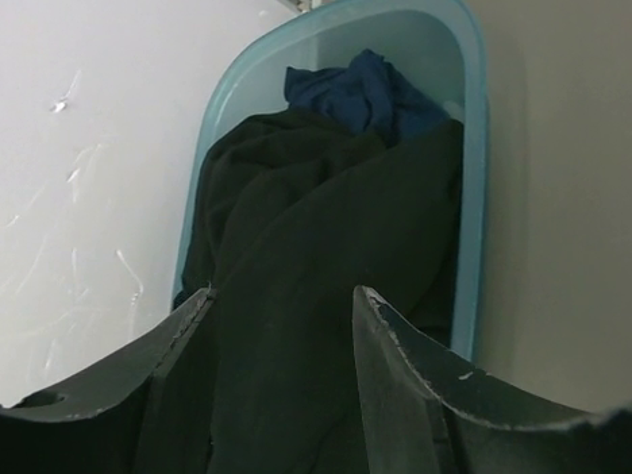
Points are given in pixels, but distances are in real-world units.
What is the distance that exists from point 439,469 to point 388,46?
0.340 meters

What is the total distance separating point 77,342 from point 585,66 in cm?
37.2

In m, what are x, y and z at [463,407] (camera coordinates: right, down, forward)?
(0.018, 0.021, 0.067)

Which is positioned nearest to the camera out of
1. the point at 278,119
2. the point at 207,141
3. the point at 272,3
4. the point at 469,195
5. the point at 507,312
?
the point at 469,195

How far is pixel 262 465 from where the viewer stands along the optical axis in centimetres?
29.3

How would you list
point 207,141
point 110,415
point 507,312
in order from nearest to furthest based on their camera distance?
1. point 110,415
2. point 507,312
3. point 207,141

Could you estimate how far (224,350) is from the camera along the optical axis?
31.2 centimetres

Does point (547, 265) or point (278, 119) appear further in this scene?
point (278, 119)

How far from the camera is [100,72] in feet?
1.277

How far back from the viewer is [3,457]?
43mm

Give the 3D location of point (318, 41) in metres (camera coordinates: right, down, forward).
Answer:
(0.001, -0.144, 0.385)

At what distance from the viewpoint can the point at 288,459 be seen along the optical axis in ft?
0.956

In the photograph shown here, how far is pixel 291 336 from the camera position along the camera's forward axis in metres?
0.289

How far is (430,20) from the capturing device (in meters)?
0.316

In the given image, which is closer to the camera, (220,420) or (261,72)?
(220,420)

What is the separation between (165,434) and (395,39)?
1.069 feet

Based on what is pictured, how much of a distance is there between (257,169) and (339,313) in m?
0.116

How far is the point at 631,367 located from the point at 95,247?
33.9 centimetres

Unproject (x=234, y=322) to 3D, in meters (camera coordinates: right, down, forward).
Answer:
(-0.048, 0.050, 0.309)

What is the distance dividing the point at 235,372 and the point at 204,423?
19.1 centimetres

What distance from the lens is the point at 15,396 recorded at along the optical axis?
12.77 inches

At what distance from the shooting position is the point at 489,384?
0.082 m

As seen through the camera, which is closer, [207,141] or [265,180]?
[265,180]
